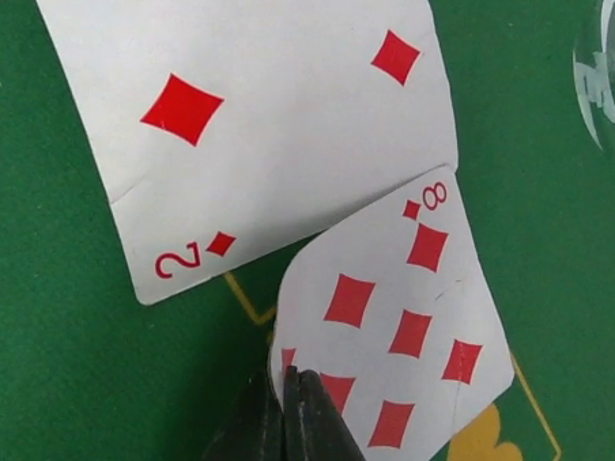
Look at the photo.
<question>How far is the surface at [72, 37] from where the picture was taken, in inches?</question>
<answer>About 3.2 in.</answer>
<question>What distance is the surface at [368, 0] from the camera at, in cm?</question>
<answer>About 11.7 cm.</answer>
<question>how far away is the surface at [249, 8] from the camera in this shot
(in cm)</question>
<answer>About 10.0 cm.</answer>
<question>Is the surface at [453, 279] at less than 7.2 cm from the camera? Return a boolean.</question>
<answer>False</answer>
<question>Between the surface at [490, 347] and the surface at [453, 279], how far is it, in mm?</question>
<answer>About 22 mm.</answer>
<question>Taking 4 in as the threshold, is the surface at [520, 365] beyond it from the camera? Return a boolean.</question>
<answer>True</answer>
